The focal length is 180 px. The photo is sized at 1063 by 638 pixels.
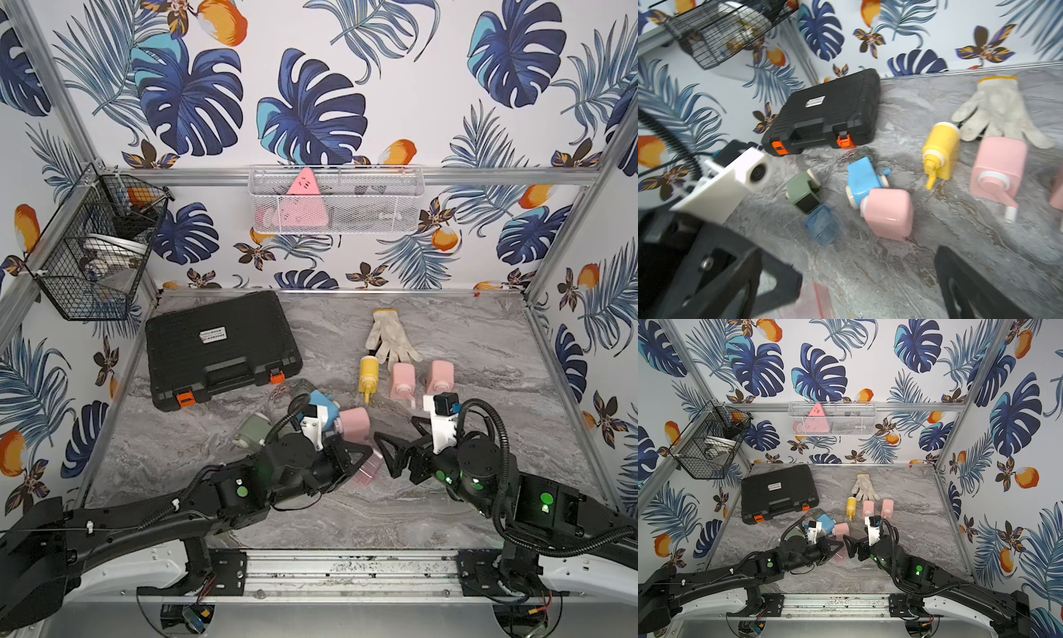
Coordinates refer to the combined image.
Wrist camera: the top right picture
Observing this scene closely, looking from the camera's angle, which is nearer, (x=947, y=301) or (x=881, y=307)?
(x=947, y=301)

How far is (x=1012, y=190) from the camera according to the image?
0.251m

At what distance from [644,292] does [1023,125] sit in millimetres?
527

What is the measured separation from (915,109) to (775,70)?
609mm

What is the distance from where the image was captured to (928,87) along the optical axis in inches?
21.65

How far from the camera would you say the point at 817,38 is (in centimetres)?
73.1

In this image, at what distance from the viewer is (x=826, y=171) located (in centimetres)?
48.7

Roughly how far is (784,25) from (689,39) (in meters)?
0.358

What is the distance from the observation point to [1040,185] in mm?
284

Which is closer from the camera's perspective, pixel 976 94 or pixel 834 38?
pixel 976 94

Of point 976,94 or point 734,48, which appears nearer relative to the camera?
point 976,94

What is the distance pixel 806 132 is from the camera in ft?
1.795

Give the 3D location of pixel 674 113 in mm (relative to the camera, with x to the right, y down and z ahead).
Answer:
(-531, -130, 536)

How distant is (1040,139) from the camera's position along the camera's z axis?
0.322 metres

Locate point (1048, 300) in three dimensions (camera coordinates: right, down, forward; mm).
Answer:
(231, 154, 211)

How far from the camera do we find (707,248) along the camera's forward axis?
13.1 centimetres

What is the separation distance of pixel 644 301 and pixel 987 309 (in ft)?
0.610
